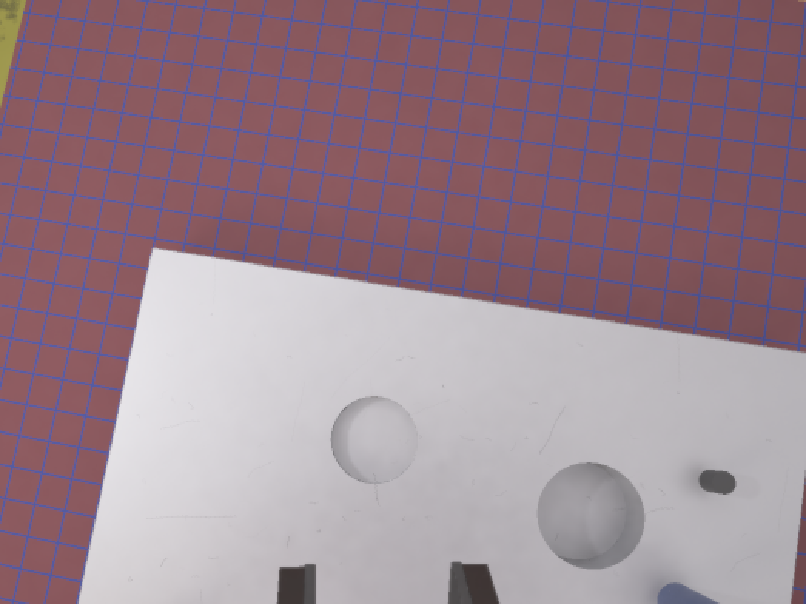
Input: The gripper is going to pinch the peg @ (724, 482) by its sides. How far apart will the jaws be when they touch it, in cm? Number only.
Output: 0.6
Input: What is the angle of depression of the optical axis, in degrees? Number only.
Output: 80
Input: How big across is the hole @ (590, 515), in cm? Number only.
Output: 2.9
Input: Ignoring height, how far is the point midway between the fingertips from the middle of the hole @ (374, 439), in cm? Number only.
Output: 2.7
